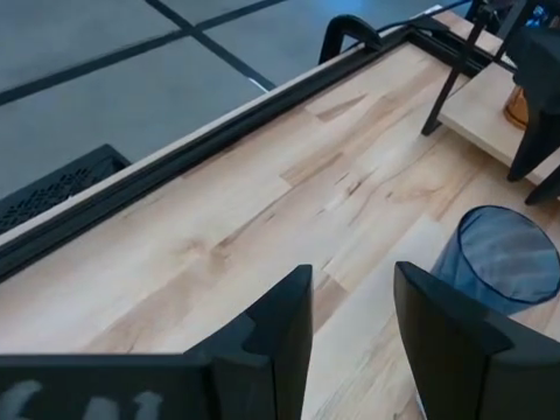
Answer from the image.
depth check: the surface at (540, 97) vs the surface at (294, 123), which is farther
The surface at (294, 123)
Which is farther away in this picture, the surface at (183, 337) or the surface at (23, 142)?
The surface at (23, 142)
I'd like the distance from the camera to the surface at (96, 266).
14in
